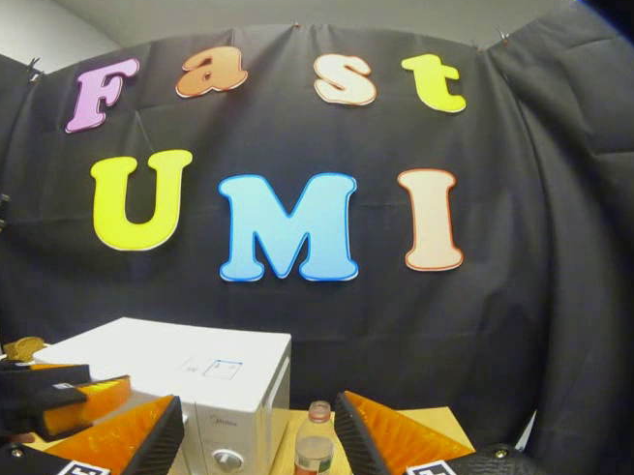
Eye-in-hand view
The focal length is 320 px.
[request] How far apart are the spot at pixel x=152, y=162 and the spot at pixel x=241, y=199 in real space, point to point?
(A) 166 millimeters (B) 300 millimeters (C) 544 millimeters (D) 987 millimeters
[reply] (B) 300 millimeters
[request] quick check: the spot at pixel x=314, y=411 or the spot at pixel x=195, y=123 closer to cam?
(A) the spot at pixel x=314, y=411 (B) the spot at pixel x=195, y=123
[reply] (A) the spot at pixel x=314, y=411
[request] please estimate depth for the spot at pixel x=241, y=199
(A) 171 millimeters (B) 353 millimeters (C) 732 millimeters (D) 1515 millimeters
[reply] (C) 732 millimeters
